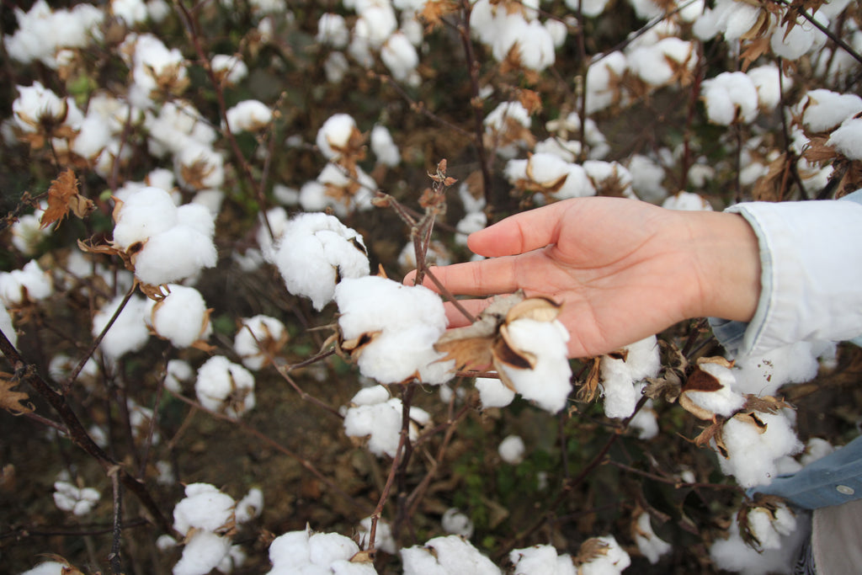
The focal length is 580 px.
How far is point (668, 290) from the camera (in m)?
0.318
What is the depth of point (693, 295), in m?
0.319
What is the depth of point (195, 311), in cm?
41.6
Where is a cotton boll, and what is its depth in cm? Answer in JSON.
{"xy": [319, 256], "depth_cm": 32.1}
